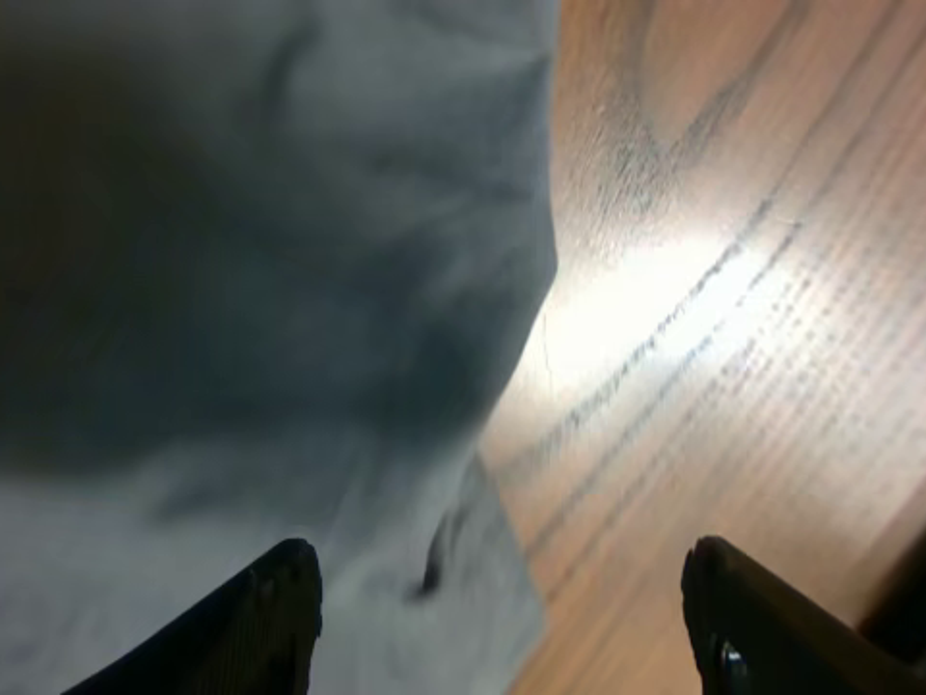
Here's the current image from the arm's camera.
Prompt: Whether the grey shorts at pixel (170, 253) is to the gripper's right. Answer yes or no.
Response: No

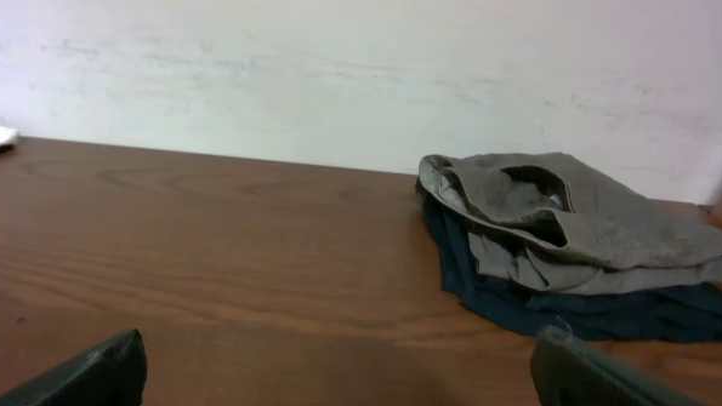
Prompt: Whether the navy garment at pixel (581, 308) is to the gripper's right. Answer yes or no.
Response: Yes

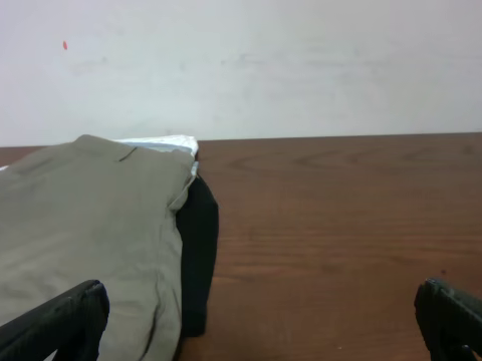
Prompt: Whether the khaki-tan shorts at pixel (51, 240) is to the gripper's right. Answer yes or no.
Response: No

